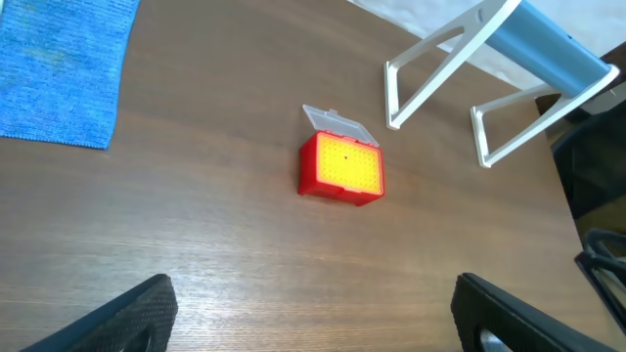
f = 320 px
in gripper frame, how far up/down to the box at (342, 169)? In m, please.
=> It's 0.127 metres down in the gripper's frame.
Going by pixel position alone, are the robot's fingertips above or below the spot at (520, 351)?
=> The robot's fingertips appear above the spot at (520, 351) in the image.
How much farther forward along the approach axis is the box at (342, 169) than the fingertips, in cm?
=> It's 36.0 centimetres.
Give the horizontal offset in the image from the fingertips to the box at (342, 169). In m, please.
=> 0.031 metres to the right, roughly.
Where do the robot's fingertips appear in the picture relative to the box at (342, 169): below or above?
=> The robot's fingertips appear below the box at (342, 169) in the picture.
